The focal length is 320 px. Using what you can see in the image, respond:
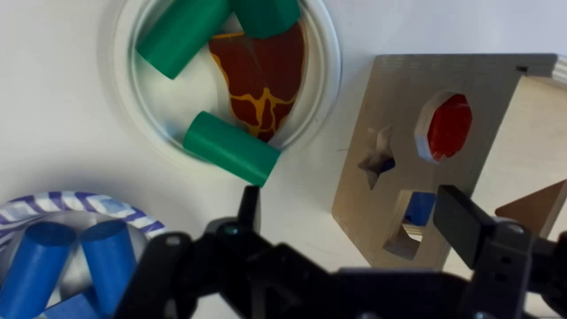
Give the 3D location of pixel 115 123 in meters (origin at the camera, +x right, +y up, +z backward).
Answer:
(-0.113, 0.025, -0.215)

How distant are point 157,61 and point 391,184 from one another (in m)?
0.158

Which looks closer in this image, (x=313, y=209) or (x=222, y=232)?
(x=222, y=232)

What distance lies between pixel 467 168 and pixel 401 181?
4.6 centimetres

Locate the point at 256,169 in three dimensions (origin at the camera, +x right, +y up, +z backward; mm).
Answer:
(-19, -5, -209)

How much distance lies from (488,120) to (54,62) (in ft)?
0.782

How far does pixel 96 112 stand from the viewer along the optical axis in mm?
211

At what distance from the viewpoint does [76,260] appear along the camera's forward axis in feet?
0.772

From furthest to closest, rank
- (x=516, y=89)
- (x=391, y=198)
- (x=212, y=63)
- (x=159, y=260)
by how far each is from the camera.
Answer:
1. (x=212, y=63)
2. (x=391, y=198)
3. (x=516, y=89)
4. (x=159, y=260)

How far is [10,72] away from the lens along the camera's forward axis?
0.193 metres

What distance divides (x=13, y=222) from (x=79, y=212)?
38 millimetres

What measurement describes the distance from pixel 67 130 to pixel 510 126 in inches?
9.72

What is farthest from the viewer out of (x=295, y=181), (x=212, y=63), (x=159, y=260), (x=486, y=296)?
(x=295, y=181)

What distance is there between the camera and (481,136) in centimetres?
14.4

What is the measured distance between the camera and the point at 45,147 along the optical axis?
0.210 m

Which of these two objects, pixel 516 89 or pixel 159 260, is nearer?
pixel 159 260

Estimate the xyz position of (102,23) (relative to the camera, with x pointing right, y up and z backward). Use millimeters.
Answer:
(-111, 83, -196)

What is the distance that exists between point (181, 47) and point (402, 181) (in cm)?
15.3

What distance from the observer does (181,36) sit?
19.2cm

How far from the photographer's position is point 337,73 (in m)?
0.233

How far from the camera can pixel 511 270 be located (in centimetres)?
8.8

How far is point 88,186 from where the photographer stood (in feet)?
0.735

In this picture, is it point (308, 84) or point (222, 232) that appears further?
point (308, 84)
